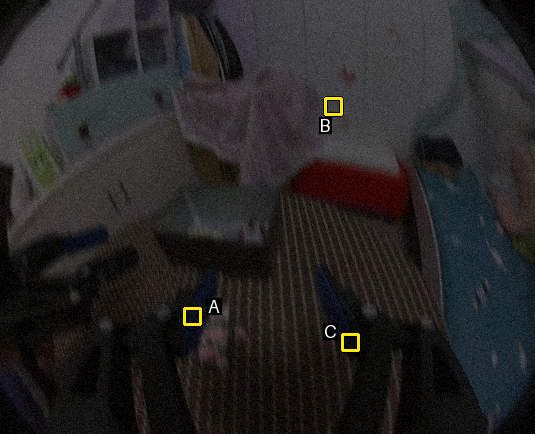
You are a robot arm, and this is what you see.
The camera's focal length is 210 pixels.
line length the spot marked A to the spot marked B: 149.7 cm
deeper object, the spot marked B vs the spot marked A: The spot marked B
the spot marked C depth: 6.0 cm
